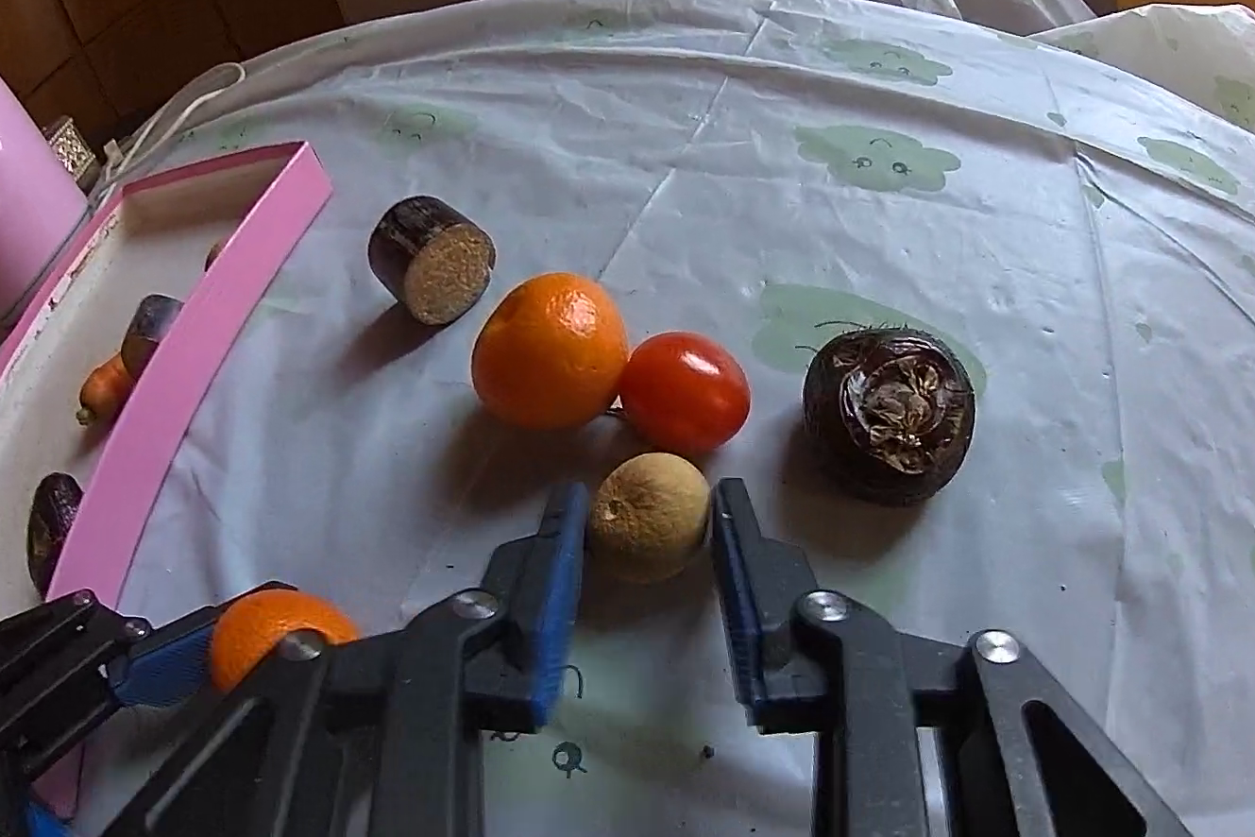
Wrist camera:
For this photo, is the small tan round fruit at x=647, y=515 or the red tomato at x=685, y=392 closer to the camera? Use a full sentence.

For the small tan round fruit at x=647, y=515 versus the red tomato at x=685, y=392, closer to the camera is the small tan round fruit.

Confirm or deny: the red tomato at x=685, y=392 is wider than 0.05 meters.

No

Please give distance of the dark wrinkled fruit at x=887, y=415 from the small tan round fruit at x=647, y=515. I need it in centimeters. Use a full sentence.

Measured in 3D, the distance from the dark wrinkled fruit at x=887, y=415 to the small tan round fruit at x=647, y=515 is 5.5 centimeters.

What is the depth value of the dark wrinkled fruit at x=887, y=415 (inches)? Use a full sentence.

In camera coordinates, the dark wrinkled fruit at x=887, y=415 has a depth of 4.6 inches.

